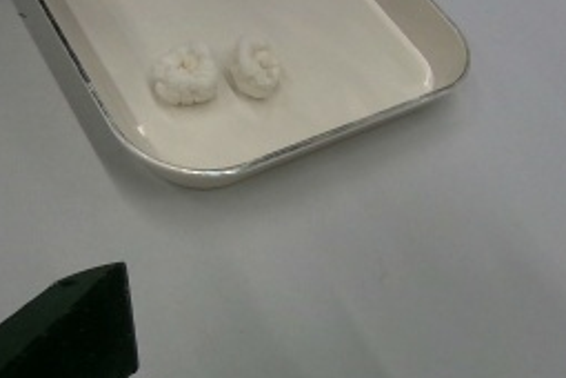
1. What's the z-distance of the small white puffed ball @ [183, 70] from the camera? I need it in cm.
The small white puffed ball @ [183, 70] sits about 16.7 centimetres away.
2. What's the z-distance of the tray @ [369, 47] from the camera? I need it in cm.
The tray @ [369, 47] sits about 21.3 centimetres away.
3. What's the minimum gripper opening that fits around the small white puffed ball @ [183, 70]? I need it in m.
Something like 0.022 metres.
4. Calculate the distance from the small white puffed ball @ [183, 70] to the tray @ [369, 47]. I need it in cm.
Around 8.7 centimetres.
